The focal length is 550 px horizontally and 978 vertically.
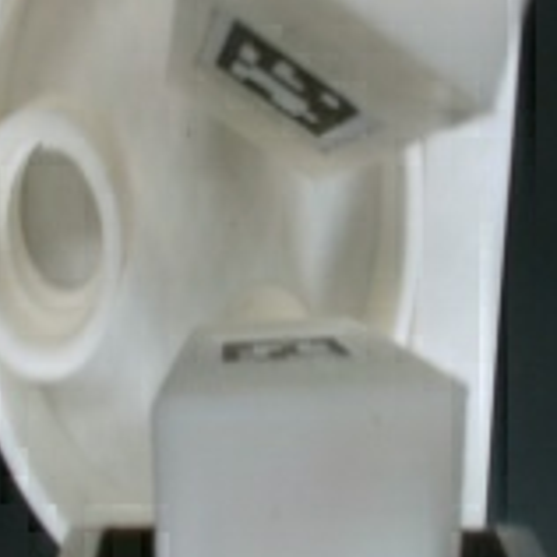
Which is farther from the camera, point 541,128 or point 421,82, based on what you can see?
point 541,128

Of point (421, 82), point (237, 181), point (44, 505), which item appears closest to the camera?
point (421, 82)

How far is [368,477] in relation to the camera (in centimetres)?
6.8

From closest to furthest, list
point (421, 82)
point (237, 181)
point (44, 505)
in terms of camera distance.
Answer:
1. point (421, 82)
2. point (44, 505)
3. point (237, 181)

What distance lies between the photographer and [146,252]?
144 mm

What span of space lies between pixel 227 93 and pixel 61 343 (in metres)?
0.053

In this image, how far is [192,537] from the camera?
67 millimetres

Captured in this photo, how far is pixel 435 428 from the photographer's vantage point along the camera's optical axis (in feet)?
0.225

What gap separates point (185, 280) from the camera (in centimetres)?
14.6

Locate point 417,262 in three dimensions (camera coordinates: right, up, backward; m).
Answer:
(0.034, 0.002, -0.137)

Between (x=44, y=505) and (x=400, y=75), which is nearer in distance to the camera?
(x=400, y=75)

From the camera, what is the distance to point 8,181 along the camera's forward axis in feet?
0.415

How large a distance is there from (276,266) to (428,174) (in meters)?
0.041

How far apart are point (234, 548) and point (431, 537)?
25mm

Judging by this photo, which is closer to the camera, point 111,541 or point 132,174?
point 111,541

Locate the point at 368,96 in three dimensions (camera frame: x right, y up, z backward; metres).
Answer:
(0.012, 0.014, -0.077)

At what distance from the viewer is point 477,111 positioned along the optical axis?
66mm

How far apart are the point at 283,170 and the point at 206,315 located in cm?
3.0

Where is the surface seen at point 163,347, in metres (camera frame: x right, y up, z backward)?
(-0.031, -0.010, -0.148)

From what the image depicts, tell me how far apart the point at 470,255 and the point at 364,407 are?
8.0 centimetres

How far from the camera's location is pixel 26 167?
0.447ft

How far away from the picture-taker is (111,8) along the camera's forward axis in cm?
13.4

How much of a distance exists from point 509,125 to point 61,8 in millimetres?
108
